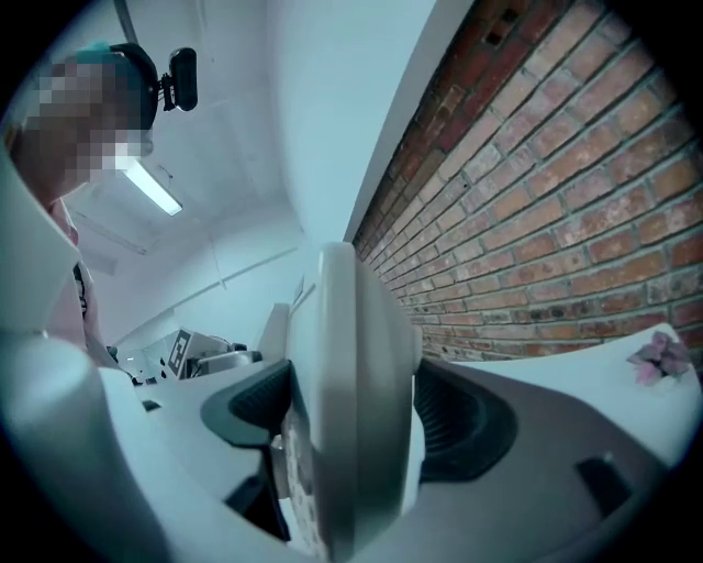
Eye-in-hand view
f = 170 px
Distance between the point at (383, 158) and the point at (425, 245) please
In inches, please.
Best guess: 13.7 inches.

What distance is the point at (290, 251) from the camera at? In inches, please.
The camera is 90.9 inches from the point at (290, 251).

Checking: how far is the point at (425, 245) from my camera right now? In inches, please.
23.8 inches, roughly.

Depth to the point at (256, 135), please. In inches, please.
It's roughly 52.5 inches from the lens.

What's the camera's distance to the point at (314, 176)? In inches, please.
I'd estimate 37.6 inches.

